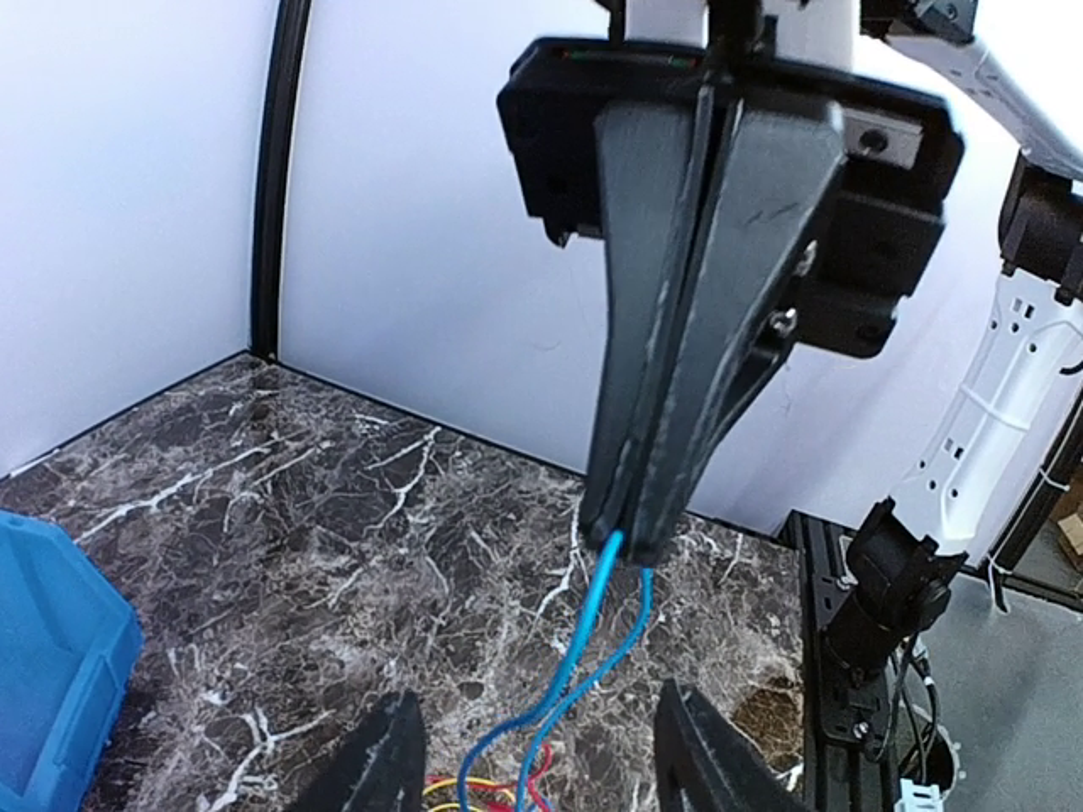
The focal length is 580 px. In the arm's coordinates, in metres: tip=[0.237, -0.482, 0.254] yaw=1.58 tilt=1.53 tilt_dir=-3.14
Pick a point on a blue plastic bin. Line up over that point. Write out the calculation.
Blue plastic bin: at (70, 633)
Where the gripper would land: below the image
Gap right in the image ~ -0.260 m
Gap up in the image ~ 0.116 m
Image right, in the arm's axes = (cos(yaw), sin(yaw)) = (cos(1.58), sin(1.58)) = (-0.009, 1.000)
Image up, in the arm's axes = (-sin(yaw), cos(yaw)) = (-1.000, -0.009)
Move = gap right * image right + gap up * image up = -0.260 * (-0.009, 1.000) + 0.116 * (-1.000, -0.009) = (-0.114, -0.261) m
Target = tip + move = (0.237, -0.482) + (-0.114, -0.261) = (0.123, -0.743) m
Length of the move = sqrt((-0.114)**2 + (-0.261)**2) = 0.285 m
Already lined up (within 0.02 m)? 0.285 >= 0.02, so no
